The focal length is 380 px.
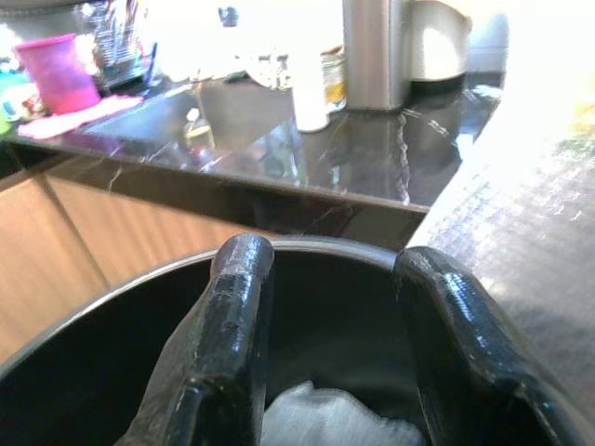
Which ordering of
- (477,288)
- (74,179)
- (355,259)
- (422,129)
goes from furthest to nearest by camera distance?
(74,179)
(422,129)
(355,259)
(477,288)

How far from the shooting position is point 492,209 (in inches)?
8.43

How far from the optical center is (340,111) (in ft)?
2.276

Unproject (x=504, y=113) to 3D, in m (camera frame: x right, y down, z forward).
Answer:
(0.115, -0.061, 0.213)

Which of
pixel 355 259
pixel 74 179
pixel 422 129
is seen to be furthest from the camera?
pixel 74 179

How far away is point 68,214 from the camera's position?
932 millimetres

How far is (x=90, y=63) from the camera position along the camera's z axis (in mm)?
1028

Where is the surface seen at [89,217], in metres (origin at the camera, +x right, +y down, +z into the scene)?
(-0.503, -0.009, 0.902)

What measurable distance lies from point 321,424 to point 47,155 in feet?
3.011

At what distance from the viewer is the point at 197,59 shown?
1.060m

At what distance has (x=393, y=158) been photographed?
0.526m

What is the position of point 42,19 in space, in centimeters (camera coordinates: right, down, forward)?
(-68.3, -53.7, 100.2)

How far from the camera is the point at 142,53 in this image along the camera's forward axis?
3.656 ft

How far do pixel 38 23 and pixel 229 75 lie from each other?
20.39 inches

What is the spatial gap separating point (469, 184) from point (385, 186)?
0.236m

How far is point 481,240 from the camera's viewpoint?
0.712ft

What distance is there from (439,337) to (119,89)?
3.898 ft

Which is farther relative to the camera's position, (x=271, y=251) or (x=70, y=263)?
(x=70, y=263)

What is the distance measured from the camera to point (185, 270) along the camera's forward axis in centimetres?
24.1

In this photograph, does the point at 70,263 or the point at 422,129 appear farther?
the point at 70,263

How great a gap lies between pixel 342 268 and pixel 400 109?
0.516 m

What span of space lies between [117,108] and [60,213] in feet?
1.032

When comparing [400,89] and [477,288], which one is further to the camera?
[400,89]
